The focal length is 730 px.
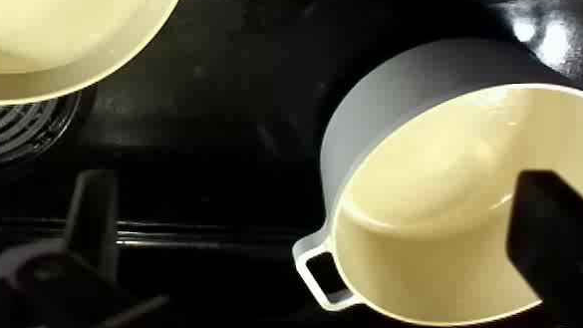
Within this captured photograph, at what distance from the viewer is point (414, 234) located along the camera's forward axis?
2.444 ft

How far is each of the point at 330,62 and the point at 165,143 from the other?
0.535 feet

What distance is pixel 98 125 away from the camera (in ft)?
2.07

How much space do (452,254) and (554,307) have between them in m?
0.59

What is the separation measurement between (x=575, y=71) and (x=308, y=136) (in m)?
0.25

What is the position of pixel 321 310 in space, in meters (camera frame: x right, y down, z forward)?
(0.026, 0.139, 0.716)

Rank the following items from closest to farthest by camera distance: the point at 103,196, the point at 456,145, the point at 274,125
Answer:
the point at 103,196, the point at 274,125, the point at 456,145

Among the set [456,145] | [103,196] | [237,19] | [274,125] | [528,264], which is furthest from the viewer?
[456,145]

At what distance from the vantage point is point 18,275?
0.361 ft

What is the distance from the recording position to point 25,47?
1.784 feet

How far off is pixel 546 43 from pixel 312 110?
0.21m

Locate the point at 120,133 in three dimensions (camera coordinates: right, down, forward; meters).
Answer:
(-0.153, -0.027, 0.639)

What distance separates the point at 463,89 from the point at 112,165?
313 mm

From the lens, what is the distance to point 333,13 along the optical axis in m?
0.62

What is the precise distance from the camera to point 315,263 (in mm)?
643

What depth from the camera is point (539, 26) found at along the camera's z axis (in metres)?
0.67

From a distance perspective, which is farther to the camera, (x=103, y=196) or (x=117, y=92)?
(x=117, y=92)

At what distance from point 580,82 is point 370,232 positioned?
235mm

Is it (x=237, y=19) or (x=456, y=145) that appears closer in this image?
(x=237, y=19)

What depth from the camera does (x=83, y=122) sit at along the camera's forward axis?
0.62m

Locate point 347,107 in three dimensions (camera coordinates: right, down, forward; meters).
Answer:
(0.045, -0.048, 0.628)

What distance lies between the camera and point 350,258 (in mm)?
650

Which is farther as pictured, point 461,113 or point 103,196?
point 461,113
